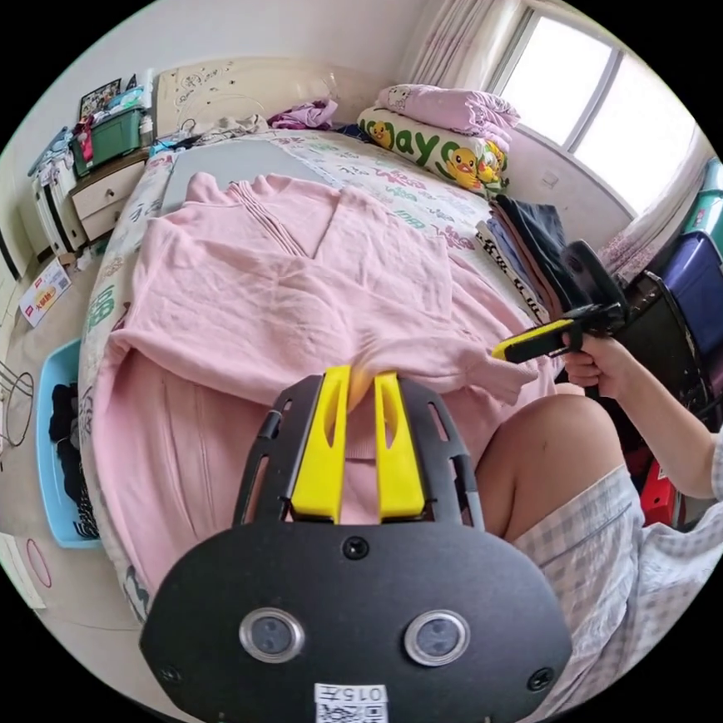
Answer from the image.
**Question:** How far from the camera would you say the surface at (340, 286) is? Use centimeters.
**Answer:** The depth is 30.6 cm.

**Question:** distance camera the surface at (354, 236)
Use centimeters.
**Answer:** I'd say 40.3 cm.

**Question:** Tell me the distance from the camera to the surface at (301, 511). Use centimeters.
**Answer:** The camera is 6.0 cm from the surface at (301, 511).

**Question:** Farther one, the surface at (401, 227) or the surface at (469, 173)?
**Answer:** Probably the surface at (469, 173).

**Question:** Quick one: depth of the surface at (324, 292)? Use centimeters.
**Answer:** Roughly 28.4 cm from the viewpoint.

